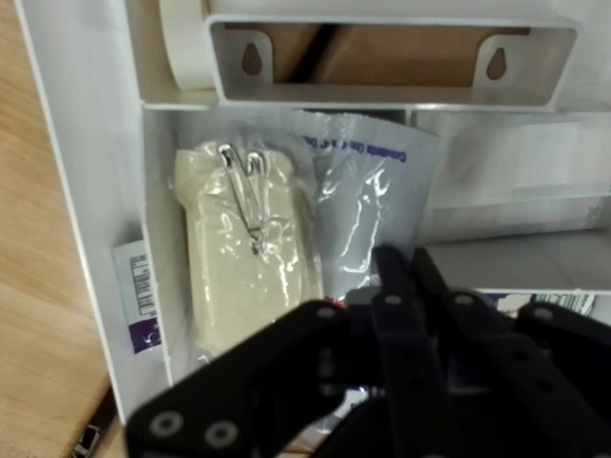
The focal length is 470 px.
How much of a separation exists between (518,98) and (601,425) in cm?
12.0

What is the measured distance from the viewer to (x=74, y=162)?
170mm

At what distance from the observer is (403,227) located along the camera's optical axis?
6.11 inches

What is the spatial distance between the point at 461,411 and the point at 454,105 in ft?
0.340

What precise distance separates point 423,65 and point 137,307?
16.6 centimetres

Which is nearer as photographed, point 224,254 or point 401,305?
point 401,305

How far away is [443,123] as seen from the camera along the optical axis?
0.553 feet

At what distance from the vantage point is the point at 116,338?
0.212m

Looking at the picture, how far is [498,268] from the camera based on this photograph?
0.603ft

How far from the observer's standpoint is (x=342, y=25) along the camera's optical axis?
181mm

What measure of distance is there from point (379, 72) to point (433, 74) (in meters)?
0.022

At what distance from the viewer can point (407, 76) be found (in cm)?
18.7

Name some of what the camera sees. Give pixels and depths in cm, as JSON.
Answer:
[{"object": "grey packet", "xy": [377, 178], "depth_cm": 15.5}, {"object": "white box", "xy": [100, 159], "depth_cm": 18.8}]

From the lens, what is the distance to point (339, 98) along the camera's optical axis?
0.159 metres

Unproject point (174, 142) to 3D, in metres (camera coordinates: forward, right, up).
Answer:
(0.180, -0.050, 0.033)

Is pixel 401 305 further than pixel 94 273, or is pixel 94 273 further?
pixel 94 273

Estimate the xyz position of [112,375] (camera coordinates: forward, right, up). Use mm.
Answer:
(213, -87, -66)

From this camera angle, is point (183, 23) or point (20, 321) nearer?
point (183, 23)
